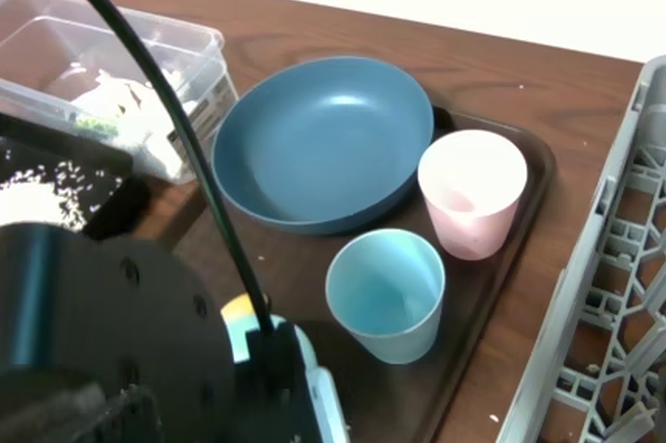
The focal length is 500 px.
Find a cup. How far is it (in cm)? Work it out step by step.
Pixel: (473, 163)
Edge pixels: (446, 248), (487, 133)
Apparent size = √((487 - 446)² + (248 - 133)²) = 122 px
Actual size ≈ 9.2 cm
Depth = focal length × actual size / apparent size = 500 × 9.2 / 122 = 37.7 cm
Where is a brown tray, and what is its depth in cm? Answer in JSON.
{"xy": [394, 395], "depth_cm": 36.1}
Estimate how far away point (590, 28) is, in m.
0.506
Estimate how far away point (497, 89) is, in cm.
51.5
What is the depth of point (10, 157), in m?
0.559
